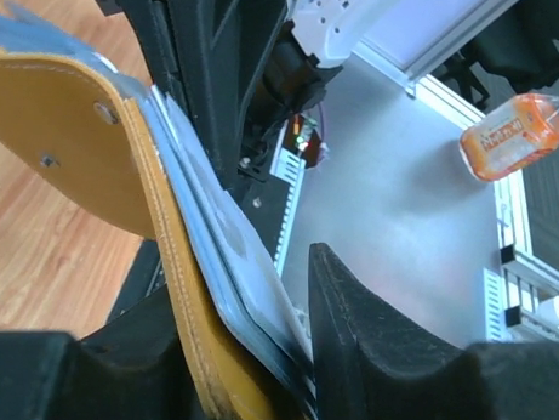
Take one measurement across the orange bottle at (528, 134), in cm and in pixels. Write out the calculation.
Real size ≈ 10.1 cm
Endpoints: (508, 102), (542, 156)
Size in pixels = √((542 - 508)² + (156 - 102)²) = 64 px
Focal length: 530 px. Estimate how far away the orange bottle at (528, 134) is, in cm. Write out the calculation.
Depth = focal length × real size / size in pixels = 530 × 10.1 / 64 = 83.6 cm
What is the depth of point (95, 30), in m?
0.61
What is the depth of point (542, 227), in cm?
273.1
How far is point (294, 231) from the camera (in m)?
0.63
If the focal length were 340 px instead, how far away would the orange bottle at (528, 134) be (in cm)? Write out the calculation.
Depth = focal length × real size / size in pixels = 340 × 10.1 / 64 = 53.7 cm
